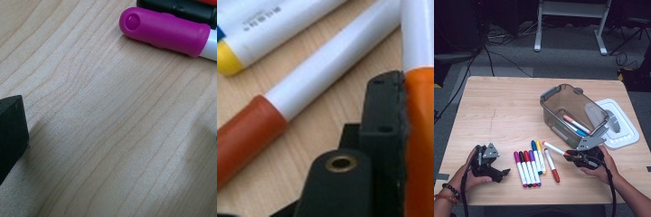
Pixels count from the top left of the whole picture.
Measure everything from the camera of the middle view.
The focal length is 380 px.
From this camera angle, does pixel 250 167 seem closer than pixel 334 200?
No

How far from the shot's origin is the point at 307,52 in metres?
0.17

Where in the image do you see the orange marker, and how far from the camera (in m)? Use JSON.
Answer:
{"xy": [426, 25], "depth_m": 0.108}

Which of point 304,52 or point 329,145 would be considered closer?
point 329,145

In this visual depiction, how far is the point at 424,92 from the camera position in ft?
0.31

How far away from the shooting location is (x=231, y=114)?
16.6 cm

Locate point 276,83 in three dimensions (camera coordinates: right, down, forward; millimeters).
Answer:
(-20, -11, 169)

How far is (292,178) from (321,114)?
0.03 meters

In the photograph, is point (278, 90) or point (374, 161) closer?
point (374, 161)

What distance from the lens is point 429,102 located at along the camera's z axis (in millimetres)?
93

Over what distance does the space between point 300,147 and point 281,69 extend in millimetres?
38

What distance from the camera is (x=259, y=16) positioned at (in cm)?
16.8

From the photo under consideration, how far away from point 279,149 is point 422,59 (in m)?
0.08

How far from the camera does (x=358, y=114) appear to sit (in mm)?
157

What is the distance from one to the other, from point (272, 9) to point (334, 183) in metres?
0.12

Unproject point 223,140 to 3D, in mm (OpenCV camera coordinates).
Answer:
(-36, 11, 146)

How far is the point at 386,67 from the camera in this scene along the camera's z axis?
0.16 metres

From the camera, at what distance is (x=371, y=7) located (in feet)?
0.53
